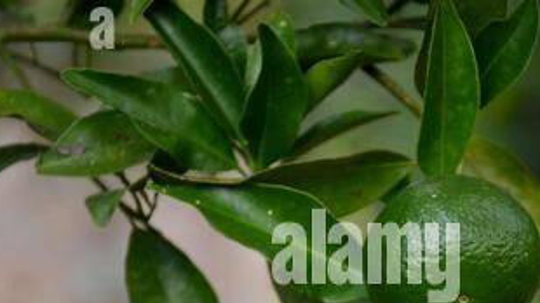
From one end to the other, the green leaf at (326, 180) is roughly 8.0 centimeters.
The straight-line distance between the green lime at (479, 262) and the green leaf at (326, 180) is 6.5 centimeters.
The distance from the pointed leaf at (262, 223) to the leaf stem at (394, 89) is 9.5 centimeters.
Tip to tip, the pointed leaf at (262, 223) measures about 7.5 centimeters.
